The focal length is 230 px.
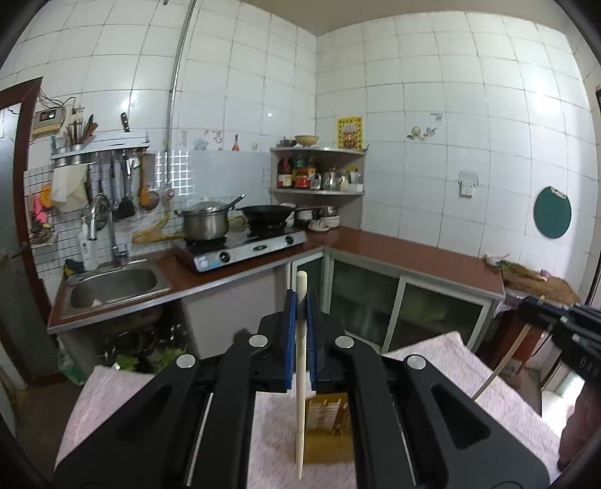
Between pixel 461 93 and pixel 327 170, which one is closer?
pixel 461 93

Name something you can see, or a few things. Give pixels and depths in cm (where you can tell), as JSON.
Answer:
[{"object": "yellow-brown holder box", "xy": [328, 429], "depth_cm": 32.0}, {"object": "pink patterned cloth", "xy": [469, 372], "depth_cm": 41.7}, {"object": "pale chopstick", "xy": [300, 394]}]

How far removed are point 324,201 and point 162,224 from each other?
1.344 metres

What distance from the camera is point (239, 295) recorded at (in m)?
1.125

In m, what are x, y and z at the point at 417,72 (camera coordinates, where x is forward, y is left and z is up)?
(1.251, -0.893, 1.276)

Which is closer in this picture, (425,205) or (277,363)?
(277,363)

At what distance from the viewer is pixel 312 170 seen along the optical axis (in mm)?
1740

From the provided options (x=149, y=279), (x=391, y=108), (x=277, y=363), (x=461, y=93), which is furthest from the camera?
(x=391, y=108)

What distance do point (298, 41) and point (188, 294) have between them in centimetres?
227.0

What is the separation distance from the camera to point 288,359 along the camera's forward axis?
7.2 cm

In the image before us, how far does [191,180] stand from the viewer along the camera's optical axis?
4.273 feet

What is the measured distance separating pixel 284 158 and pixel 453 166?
1273 mm

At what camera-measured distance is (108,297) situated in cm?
68.1

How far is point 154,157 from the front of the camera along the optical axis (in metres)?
1.058

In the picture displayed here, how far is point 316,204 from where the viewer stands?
2.021m

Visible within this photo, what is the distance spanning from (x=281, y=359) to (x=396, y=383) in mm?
40

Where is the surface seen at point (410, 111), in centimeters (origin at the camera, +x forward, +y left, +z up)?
(139.5, -82.4, 95.9)

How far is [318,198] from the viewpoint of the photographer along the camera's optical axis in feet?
6.610
